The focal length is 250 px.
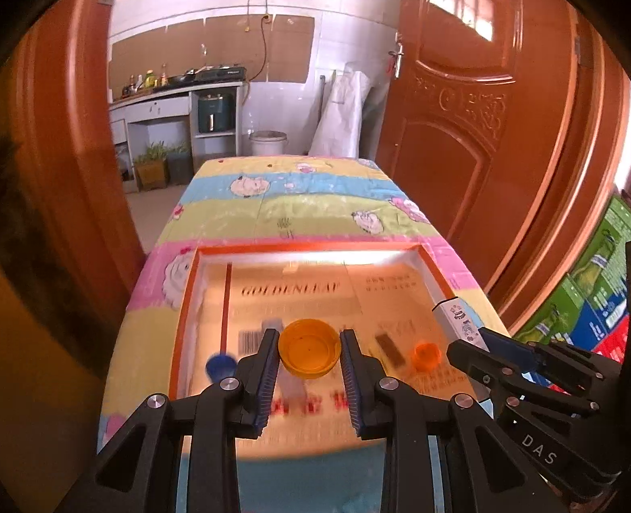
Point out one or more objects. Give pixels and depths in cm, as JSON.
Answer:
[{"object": "blue cap", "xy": [220, 367], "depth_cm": 18.6}, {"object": "tray", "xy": [187, 302], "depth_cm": 22.5}, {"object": "orange cap", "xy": [309, 353], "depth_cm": 10.9}]

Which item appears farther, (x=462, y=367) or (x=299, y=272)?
(x=299, y=272)

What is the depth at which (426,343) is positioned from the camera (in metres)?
0.227

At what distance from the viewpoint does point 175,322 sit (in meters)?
0.231

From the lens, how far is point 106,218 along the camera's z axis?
21.0 cm

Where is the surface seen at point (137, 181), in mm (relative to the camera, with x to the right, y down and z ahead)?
(-1345, -593, 1471)

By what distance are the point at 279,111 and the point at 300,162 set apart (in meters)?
1.590

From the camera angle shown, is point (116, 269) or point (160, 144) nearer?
point (116, 269)

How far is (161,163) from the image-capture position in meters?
1.438

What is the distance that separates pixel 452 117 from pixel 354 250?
0.689 meters

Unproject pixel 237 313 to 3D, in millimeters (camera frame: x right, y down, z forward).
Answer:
(-83, 60, 249)

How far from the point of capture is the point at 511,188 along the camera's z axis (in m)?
0.486

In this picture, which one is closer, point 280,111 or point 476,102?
point 476,102

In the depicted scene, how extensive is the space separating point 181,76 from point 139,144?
0.608 m

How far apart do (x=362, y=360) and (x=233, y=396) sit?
0.051 metres

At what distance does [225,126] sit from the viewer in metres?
1.518

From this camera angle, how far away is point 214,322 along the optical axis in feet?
0.775

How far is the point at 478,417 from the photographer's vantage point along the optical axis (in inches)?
1.97
